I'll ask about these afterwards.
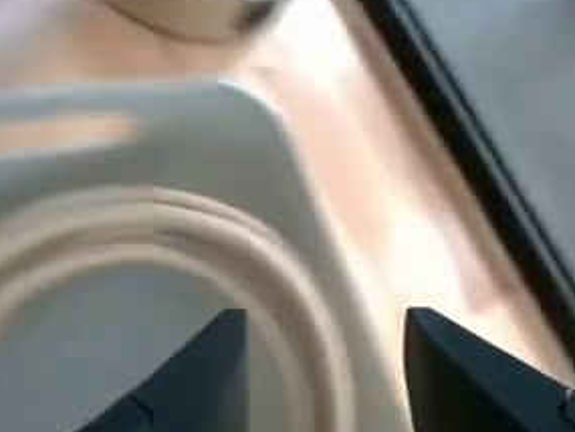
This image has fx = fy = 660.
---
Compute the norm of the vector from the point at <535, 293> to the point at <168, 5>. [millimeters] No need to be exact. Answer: 247 mm
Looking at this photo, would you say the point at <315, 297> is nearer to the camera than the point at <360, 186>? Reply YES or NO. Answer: YES
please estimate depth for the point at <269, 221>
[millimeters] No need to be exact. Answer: 227 mm
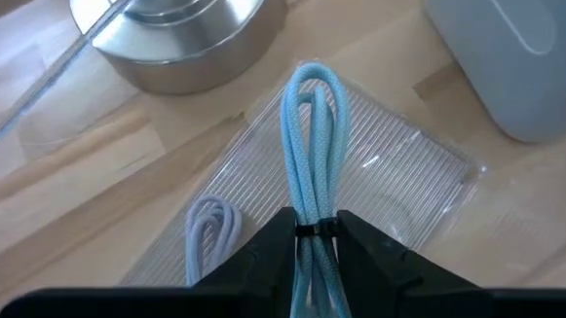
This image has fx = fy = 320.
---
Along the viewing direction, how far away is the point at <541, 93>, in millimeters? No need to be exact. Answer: 140 mm
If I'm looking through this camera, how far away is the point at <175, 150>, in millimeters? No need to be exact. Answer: 192 mm
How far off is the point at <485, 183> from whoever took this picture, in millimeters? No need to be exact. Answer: 164 mm
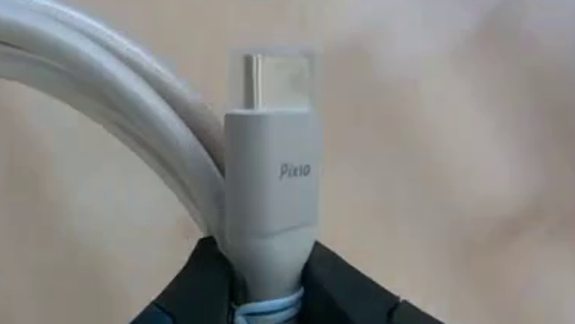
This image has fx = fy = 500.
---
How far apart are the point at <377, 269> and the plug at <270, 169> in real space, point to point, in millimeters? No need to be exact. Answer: 117 mm
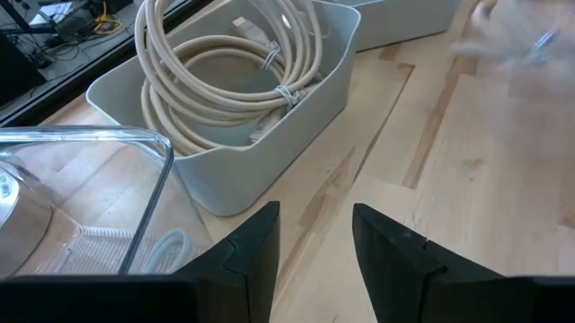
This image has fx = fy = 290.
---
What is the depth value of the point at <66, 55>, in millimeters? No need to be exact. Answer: 2890 mm
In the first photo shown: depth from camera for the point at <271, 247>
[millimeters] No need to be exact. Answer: 197 mm
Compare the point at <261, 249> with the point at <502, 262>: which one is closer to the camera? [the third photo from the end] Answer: The point at <261, 249>
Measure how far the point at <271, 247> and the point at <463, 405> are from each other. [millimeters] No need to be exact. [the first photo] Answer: 114 mm
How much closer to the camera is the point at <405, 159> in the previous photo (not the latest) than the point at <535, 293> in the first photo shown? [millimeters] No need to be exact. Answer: 173 mm
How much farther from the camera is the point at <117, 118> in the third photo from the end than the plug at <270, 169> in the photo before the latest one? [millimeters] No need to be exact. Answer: 118 mm
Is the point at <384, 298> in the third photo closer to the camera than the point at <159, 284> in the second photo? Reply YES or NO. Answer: YES
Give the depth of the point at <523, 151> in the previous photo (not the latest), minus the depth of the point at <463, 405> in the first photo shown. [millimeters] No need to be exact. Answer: 110 mm
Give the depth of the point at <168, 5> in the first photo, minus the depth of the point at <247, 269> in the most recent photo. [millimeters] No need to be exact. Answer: 236 mm
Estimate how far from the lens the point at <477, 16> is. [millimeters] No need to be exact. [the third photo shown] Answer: 200 mm
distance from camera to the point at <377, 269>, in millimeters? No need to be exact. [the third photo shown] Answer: 190 mm
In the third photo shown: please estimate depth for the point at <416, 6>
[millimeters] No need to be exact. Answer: 198 mm
